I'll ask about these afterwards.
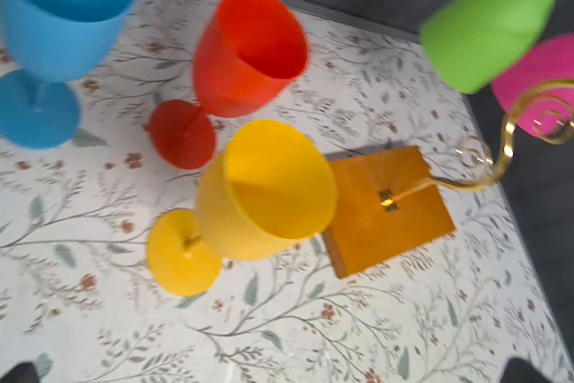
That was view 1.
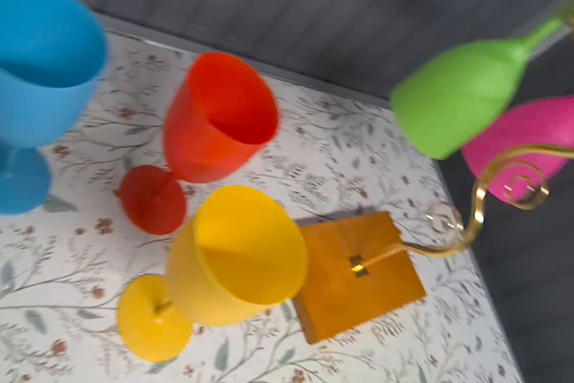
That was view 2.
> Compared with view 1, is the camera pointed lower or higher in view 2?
Higher.
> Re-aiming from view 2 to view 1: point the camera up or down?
Down.
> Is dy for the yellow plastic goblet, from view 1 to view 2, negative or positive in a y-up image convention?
Negative.
